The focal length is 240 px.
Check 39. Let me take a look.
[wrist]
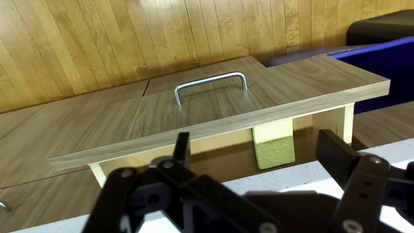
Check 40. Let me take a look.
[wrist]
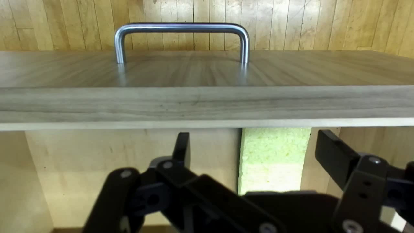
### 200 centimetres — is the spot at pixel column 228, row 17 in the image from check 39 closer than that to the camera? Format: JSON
{"result": true}

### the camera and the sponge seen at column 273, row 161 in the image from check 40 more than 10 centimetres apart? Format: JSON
{"result": true}

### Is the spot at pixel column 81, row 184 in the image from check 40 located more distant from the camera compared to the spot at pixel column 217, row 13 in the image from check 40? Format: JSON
{"result": false}

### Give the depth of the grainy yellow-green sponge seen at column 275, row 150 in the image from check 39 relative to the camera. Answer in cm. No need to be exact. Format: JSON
{"result_cm": 42}

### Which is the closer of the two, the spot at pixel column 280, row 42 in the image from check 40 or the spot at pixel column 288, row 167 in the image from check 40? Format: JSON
{"result": "spot at pixel column 288, row 167 in the image from check 40"}

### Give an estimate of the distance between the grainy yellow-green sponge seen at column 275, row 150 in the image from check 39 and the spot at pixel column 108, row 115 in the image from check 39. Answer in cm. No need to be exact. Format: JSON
{"result_cm": 29}

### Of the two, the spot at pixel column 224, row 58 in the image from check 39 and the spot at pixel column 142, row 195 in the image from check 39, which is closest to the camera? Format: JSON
{"result": "spot at pixel column 142, row 195 in the image from check 39"}

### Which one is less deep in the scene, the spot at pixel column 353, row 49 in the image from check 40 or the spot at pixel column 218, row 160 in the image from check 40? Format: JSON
{"result": "spot at pixel column 218, row 160 in the image from check 40"}

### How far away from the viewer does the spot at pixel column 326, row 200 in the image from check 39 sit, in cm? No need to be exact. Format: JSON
{"result_cm": 9}

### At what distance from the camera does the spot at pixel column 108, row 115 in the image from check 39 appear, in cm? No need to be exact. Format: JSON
{"result_cm": 37}

